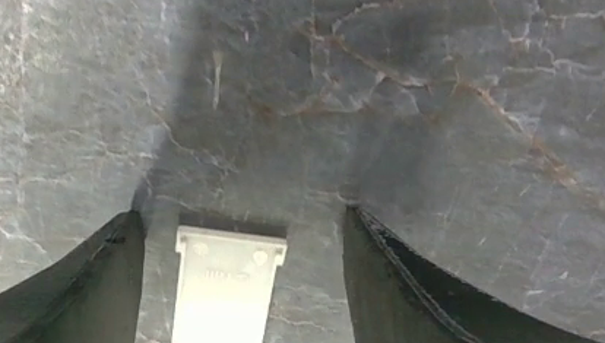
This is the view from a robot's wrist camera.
how far away is the spot at pixel x=69, y=238 from the camera in this shot
(Unit: centimeters) Use a full sentence.
Answer: The camera is separated from the spot at pixel x=69, y=238 by 15.3 centimeters.
Compute the depth of the spot at pixel x=186, y=234 in camera coordinates. (Unit: centimeters) Use a full sentence.
Answer: The z-distance from the camera to the spot at pixel x=186, y=234 is 15.3 centimeters.
How far does the spot at pixel x=569, y=324 lie from the point of view of this shot (centimeters)? Use a full sentence.
Answer: The spot at pixel x=569, y=324 appears at a camera distance of 17.3 centimeters.
The spot at pixel x=5, y=245 or the spot at pixel x=124, y=13: which one is farther away from the camera? Use a full sentence.
Answer: Of the spot at pixel x=5, y=245 and the spot at pixel x=124, y=13, the more remote from the camera is the spot at pixel x=5, y=245.
